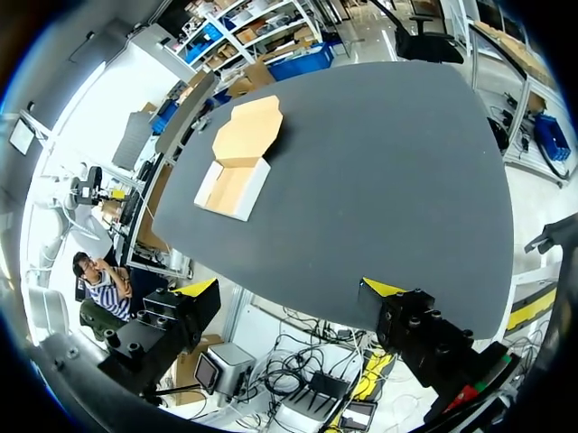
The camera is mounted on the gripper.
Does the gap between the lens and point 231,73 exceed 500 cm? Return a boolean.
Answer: False
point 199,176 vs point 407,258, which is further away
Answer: point 199,176
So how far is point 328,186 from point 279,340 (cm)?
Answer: 96.5
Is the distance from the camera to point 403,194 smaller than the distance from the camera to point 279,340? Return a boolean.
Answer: True
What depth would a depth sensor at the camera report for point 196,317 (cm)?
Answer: 7.8
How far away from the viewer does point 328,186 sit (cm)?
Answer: 34.2
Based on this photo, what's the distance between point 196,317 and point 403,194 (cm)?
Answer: 30.9
